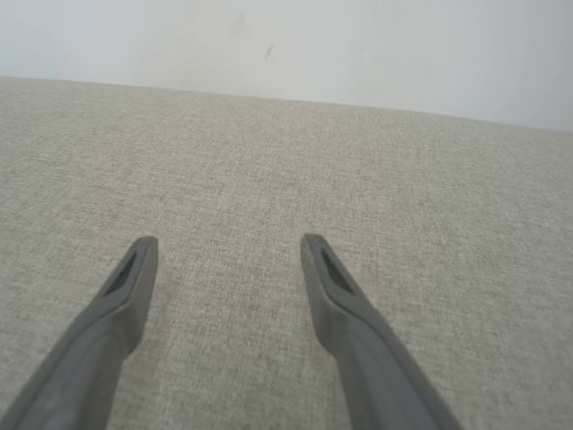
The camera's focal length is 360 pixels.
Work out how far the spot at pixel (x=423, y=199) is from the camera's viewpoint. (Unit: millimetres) 174
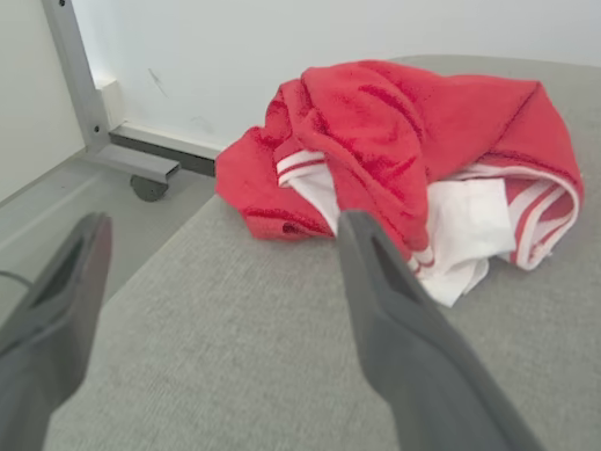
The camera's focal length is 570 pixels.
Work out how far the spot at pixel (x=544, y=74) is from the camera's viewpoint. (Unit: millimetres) 471
